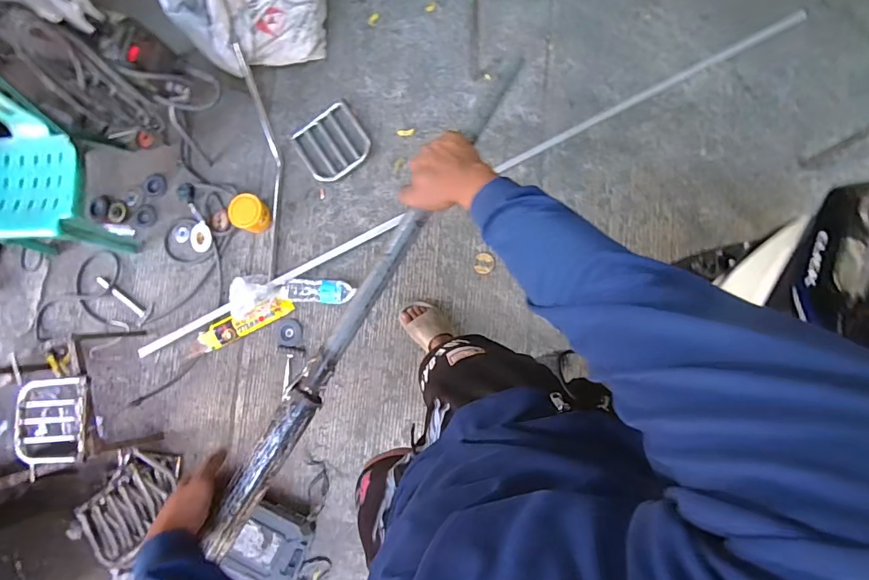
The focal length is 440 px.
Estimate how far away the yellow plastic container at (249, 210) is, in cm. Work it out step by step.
Endpoints: (227, 213), (271, 213)
Physical size ~ 15.4 cm
Size in the image = 271 - 227 = 44 px
Depth = focal length * physical size / size in the image = 440 * 15.4 / 44 = 154.0 cm
